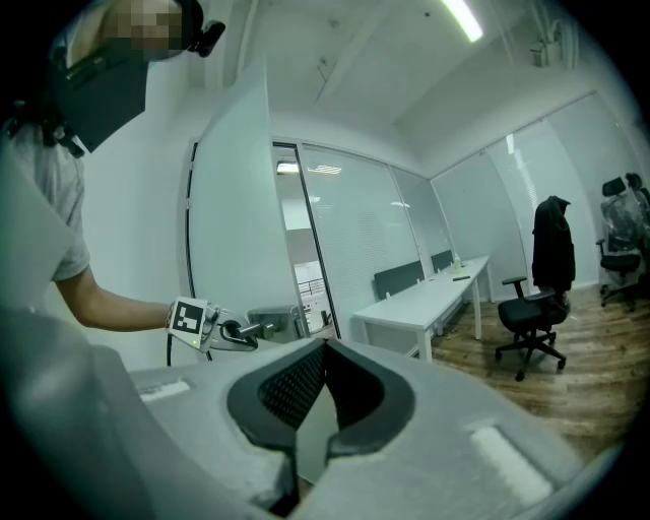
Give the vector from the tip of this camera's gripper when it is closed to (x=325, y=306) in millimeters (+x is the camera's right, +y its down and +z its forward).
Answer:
(-10, 297, 1014)

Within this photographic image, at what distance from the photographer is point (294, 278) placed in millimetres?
1001

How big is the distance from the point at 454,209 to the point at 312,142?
2396 mm

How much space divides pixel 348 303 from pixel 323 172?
1.155m

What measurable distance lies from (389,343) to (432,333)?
0.866 m

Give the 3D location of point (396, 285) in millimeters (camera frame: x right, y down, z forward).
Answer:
(645, 246, 1355)

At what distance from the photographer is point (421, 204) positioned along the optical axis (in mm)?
1926

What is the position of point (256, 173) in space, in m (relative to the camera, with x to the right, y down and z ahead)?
(-0.531, -0.645, 0.993)

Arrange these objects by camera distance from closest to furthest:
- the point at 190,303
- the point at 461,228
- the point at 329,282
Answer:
the point at 190,303 < the point at 329,282 < the point at 461,228

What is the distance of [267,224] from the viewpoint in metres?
0.981

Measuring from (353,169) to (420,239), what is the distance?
1.155 meters

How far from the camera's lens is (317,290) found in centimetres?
111.2

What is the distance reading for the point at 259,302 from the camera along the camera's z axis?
2.896 feet

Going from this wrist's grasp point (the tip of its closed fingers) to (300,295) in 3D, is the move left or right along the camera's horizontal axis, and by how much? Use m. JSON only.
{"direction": "left", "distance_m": 0.179}

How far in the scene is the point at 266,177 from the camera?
1022mm

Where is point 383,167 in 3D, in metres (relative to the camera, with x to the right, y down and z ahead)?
(0.700, -1.168, 1.699)

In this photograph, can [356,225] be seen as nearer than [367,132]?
Yes

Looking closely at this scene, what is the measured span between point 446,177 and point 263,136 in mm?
2753

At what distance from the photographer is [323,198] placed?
1.225 meters

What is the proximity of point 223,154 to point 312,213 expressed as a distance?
84.1 centimetres

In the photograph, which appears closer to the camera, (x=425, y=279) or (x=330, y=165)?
(x=330, y=165)

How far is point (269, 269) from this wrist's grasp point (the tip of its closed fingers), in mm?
913

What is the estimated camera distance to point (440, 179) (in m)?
2.124

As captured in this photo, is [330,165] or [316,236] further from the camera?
[330,165]

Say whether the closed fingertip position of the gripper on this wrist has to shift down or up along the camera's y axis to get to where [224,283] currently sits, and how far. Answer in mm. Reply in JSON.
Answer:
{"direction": "down", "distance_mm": 92}

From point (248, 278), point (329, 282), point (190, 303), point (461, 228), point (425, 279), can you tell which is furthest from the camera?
point (461, 228)

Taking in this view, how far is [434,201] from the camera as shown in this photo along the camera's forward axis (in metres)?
2.159
